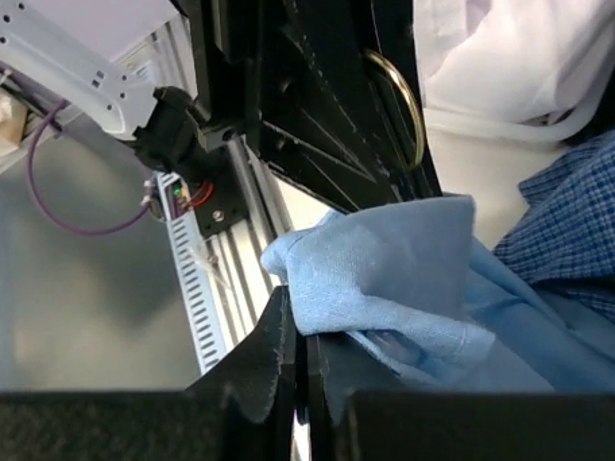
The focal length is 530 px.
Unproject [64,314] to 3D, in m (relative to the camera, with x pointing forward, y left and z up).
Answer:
(0.737, 0.341, -0.118)

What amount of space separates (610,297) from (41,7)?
80.8cm

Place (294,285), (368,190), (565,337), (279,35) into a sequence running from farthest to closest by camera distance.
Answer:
(565,337)
(368,190)
(279,35)
(294,285)

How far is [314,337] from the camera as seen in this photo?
0.363 feet

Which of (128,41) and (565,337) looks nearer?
(565,337)

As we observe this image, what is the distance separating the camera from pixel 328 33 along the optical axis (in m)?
0.156

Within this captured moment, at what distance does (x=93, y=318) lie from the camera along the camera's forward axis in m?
0.707

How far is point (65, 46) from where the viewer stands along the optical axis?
490mm

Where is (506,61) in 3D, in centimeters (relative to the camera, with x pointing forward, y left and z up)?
(38.6, -14.6, 12.5)

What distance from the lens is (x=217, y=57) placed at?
0.600 ft

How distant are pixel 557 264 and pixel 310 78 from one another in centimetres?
22.7

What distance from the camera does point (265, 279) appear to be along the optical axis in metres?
0.607

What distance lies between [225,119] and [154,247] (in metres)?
0.531

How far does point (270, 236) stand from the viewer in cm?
62.4

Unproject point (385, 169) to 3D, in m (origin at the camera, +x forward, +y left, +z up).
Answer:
(0.175, -0.026, 0.020)

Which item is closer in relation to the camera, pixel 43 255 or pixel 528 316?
pixel 528 316

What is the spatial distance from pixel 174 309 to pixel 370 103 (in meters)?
0.534

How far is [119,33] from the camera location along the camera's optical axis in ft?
2.759

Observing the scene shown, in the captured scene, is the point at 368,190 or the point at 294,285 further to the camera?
the point at 368,190

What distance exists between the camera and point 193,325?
0.630m

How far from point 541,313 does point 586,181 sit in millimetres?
91

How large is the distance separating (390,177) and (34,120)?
0.928 m

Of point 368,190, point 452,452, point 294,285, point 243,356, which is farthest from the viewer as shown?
point 368,190
